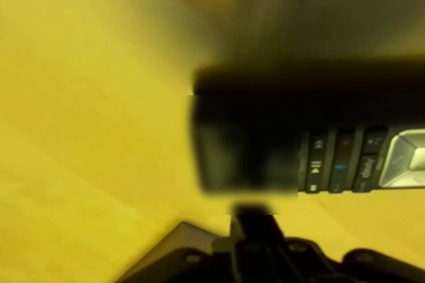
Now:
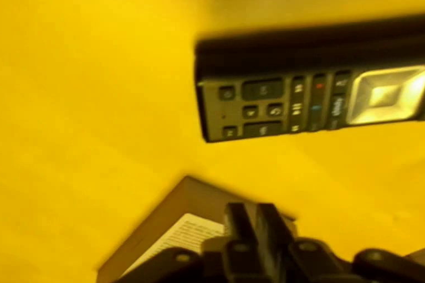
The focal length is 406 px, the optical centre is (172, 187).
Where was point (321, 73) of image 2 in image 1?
[348, 128]
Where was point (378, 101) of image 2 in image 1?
[420, 163]
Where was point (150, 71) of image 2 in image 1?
[141, 108]
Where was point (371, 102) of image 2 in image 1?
[411, 164]
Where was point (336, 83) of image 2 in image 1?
[367, 141]
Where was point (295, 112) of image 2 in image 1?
[313, 170]
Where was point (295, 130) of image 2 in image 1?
[312, 190]
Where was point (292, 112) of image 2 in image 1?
[310, 170]
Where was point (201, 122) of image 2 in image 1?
[198, 172]
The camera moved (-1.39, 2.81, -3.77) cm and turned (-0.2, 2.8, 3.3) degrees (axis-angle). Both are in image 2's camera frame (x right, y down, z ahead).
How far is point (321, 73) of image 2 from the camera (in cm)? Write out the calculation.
In image 1: (348, 128)
Lens distortion: small
Corrected for the turn = (348, 128) rotated by (0.2, -2.8, -3.3) degrees = (321, 118)
Parallax in y = 118 − 73 = 45 px
Pixels from centre = 118 − 187 = -69 px
Depth = (focal length × move down − pixels from centre × move ahead) / parallax = (406 × 2.81 − (-69) × (-3.77)) / 45 = (1140.86 − 260.13) / 45 = 880.73 / 45 = 19.6 cm
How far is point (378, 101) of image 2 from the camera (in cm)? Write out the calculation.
In image 1: (420, 163)
Lens distortion: small
Corrected for the turn = (420, 163) rotated by (0.2, -2.8, -3.3) degrees = (392, 149)
Parallax in y = 149 − 101 = 48 px
Pixels from centre = 149 − 187 = -38 px
Depth = (focal length × move down − pixels from centre × move ahead) / parallax = (406 × 2.81 − (-38) × (-3.77)) / 48 = (1140.86 − 143.26) / 48 = 997.6 / 48 = 20.8 cm
